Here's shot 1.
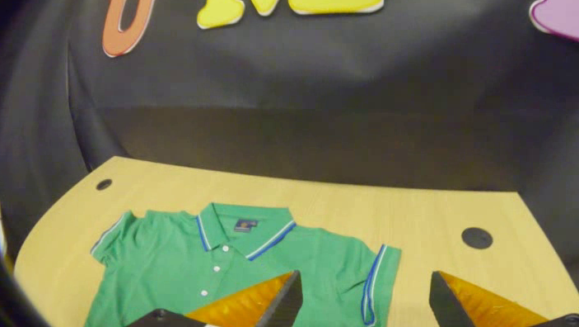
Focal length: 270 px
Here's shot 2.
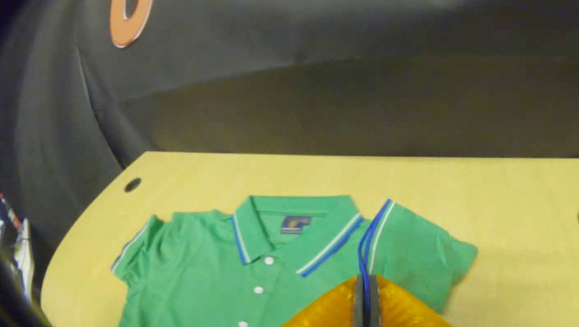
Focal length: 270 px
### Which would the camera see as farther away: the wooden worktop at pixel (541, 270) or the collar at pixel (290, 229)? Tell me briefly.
The collar, by depth.

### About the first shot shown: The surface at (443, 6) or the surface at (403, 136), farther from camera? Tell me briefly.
Farther: the surface at (403, 136)

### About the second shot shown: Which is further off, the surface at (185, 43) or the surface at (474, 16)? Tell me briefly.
The surface at (185, 43), I'd say.

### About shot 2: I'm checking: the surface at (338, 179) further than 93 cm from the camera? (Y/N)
N.

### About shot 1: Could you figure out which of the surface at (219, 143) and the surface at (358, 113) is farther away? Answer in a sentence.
The surface at (219, 143) lies farther out.

